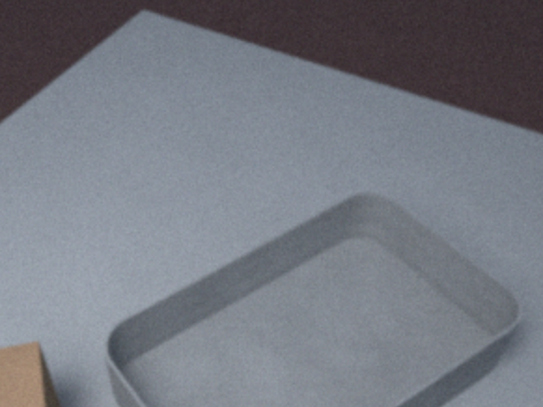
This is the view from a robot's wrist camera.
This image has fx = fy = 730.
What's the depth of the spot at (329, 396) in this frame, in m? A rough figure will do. It's 0.52 m away.
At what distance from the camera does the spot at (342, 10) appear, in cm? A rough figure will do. Somewhere near 218 cm.
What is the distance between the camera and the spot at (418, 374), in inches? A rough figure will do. Estimated at 21 in.
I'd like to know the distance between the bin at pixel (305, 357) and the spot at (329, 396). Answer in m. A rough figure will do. roughly 0.04 m
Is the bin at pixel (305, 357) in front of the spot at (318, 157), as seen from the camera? yes
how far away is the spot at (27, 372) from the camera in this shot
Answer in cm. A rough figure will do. Looks like 41 cm.
